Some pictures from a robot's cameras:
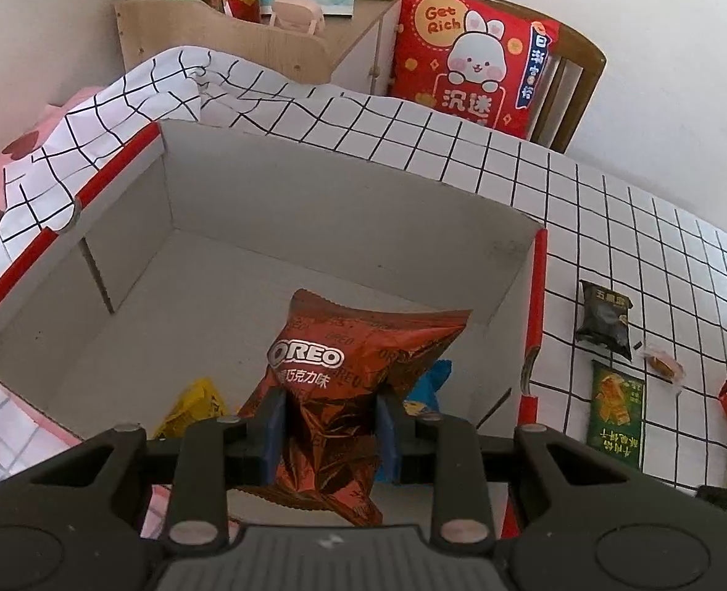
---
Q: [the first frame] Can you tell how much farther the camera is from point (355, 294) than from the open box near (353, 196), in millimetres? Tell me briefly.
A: 48 mm more distance.
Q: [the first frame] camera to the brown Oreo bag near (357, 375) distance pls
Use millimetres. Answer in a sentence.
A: That's 129 mm.
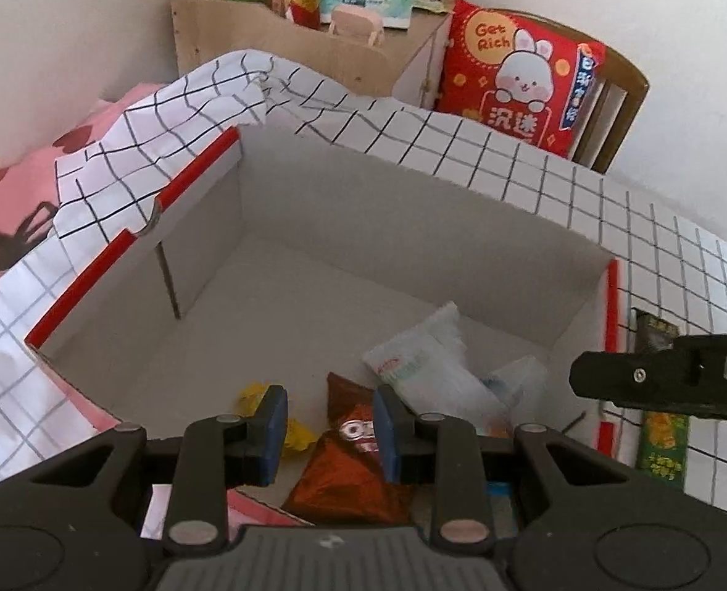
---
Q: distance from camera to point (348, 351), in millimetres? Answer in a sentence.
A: The camera is 326 mm from point (348, 351).
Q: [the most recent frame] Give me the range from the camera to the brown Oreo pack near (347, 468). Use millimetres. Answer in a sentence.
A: It's about 233 mm away.
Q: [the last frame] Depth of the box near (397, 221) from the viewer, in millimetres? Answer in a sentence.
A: The box near (397, 221) sits about 319 mm away.
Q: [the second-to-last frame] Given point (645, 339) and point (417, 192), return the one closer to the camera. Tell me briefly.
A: Point (417, 192).
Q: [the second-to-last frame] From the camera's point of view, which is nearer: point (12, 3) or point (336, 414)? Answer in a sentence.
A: I'd say point (336, 414).
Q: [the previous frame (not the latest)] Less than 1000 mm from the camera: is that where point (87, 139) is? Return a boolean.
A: True
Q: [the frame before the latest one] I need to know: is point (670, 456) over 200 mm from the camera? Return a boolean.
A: True
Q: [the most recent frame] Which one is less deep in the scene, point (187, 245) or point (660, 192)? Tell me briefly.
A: Point (187, 245), by the look of it.
